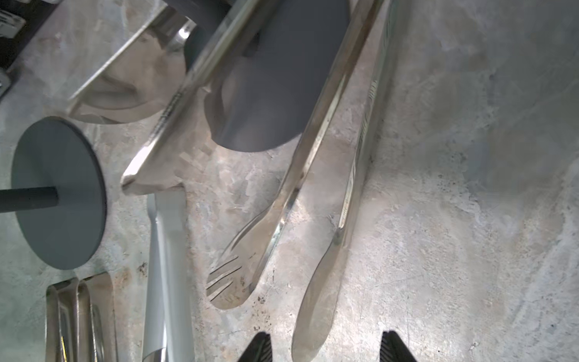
**Question:** how far away is the spot at (501, 173) from the spot at (297, 171)
Give it in millimeters.
**Answer:** 122

**Question:** how far away is the spot at (501, 118) from the spot at (504, 192)
Give it in millimeters.
**Answer:** 38

**Question:** how far away is the spot at (566, 239) from the spot at (574, 261)
Give it in millimeters.
**Answer:** 12

**Question:** Along the viewing direction, how far away is the spot at (501, 173)? Give it in millimeters.
**Answer:** 131

**Question:** The spot at (297, 171) vs the spot at (501, 118): is the first one nearer the camera?
**Answer:** No.

**Question:** What distance is the spot at (423, 254) from the camera at? Give it in millimeters.
**Answer:** 148

**Question:** Is the spot at (504, 192) in excess of 200 millimeters from the lens?
**Answer:** No.

**Question:** Please tell me the depth of the spot at (566, 239) as seen from the camera. Give it in millimeters.
**Answer:** 119

